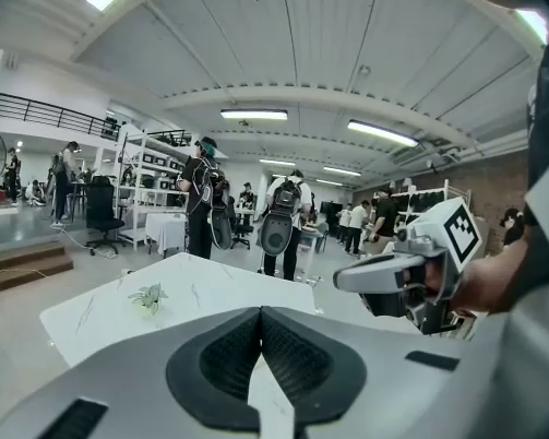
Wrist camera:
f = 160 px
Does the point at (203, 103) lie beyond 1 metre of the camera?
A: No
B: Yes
B
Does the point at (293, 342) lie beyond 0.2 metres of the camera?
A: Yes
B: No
B
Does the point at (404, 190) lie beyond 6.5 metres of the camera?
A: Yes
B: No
B
